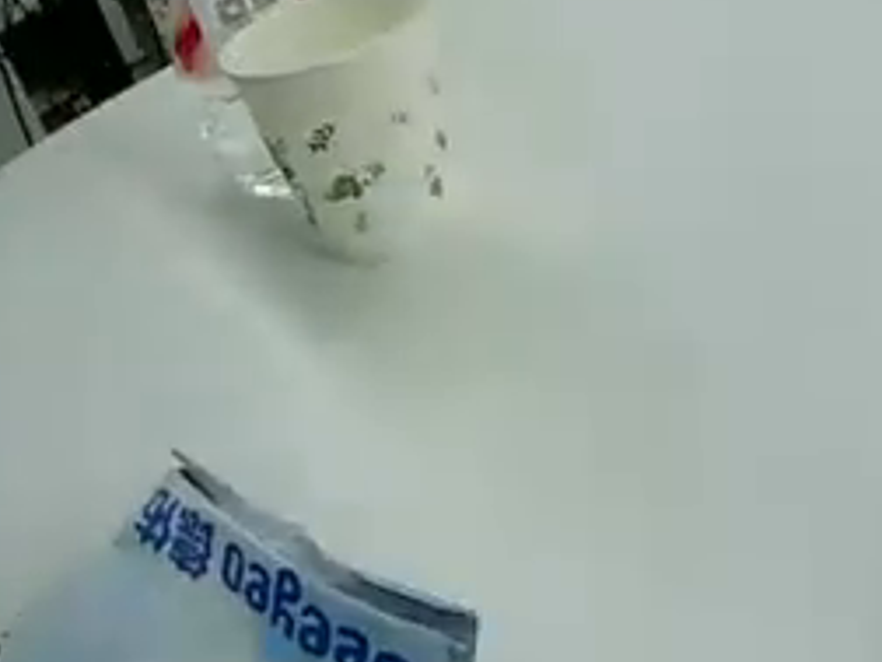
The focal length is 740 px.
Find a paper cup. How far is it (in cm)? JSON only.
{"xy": [337, 75], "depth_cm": 19.5}
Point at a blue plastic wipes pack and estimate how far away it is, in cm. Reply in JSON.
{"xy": [211, 593], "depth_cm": 16.8}
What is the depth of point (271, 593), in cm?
15.9
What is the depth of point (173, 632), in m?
0.167
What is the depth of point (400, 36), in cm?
19.5
